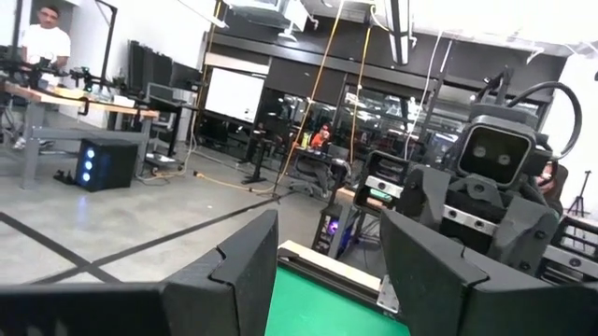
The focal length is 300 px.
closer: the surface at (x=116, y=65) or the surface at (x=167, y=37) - the surface at (x=116, y=65)
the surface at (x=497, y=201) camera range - 0.2 m
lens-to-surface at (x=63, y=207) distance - 2.4 m
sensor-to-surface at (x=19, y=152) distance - 2.8 m
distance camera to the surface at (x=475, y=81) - 4.5 m
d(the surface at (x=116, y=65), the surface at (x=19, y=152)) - 1.8 m
